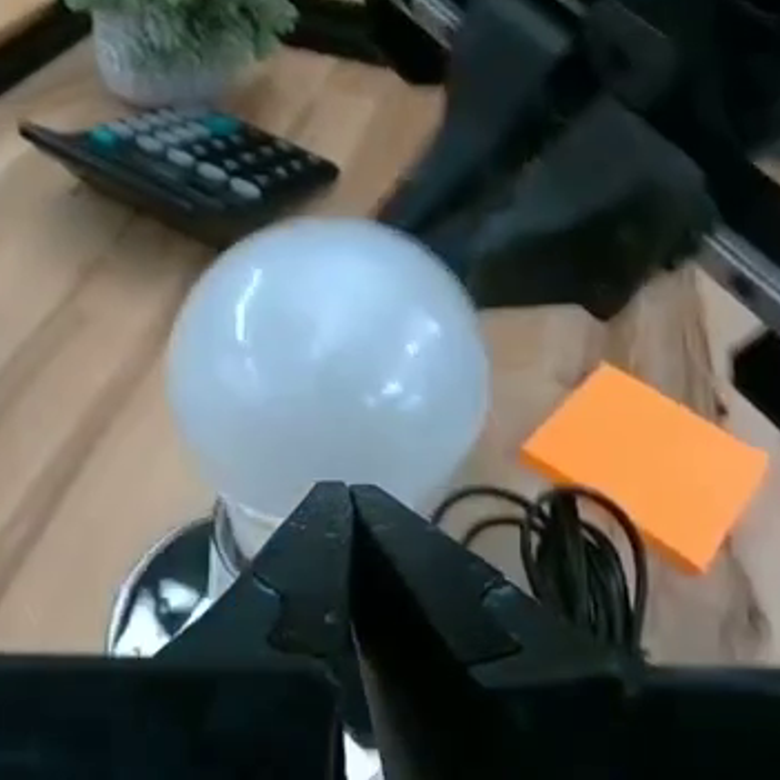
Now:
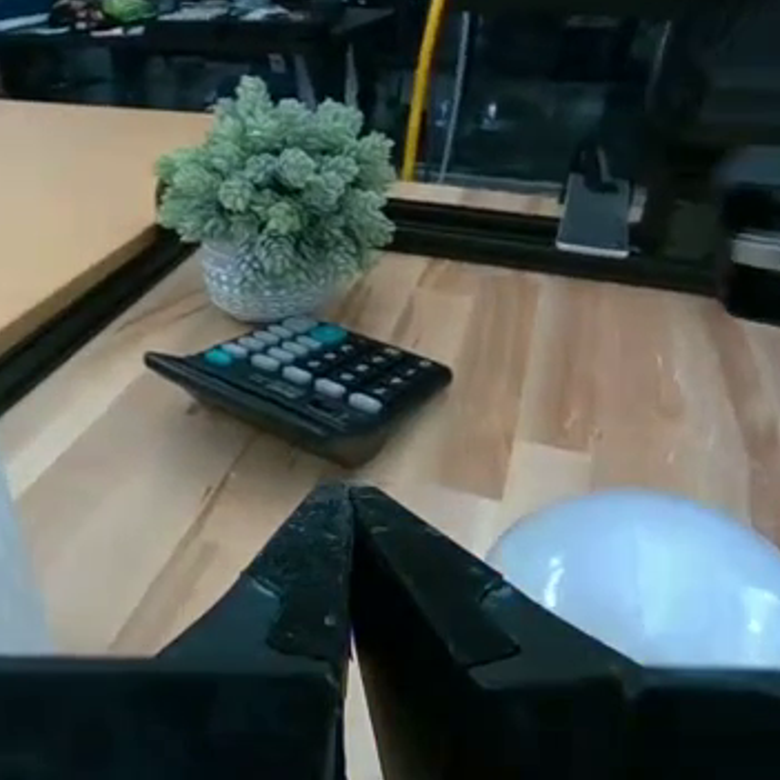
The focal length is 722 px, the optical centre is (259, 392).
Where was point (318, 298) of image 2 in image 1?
[214, 86]
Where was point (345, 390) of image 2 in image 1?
[227, 175]
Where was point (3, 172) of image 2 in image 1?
out of view
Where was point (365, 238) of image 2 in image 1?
[264, 21]
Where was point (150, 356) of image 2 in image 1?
[27, 127]
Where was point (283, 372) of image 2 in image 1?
[166, 154]
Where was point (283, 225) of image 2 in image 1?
out of view
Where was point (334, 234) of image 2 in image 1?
[229, 11]
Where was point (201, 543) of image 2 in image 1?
[70, 313]
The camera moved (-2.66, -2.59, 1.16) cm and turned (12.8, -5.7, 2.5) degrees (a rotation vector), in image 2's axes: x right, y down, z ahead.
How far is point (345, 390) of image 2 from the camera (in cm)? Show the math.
In image 1: (227, 175)
Lens distortion: small
Corrected for the turn = (227, 175) rotated by (-12.8, 5.7, -2.5) degrees = (293, 342)
Disparity in x = 293 - 345 = -52 px
Pixels from centre = 293 - 259 = 34 px
Depth = (focal length * move right - pixels from centre * move ahead) / disparity = (722 * (-2.66) - 34 * 1.16) / (-52) = (-1920.52 - 39.44) / (-52) = -1959.96 / (-52) = 37.7 cm
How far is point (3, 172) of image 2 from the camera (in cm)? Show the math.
In image 1: out of view, so can't triangulate
Estimated depth ~ 83.0 cm
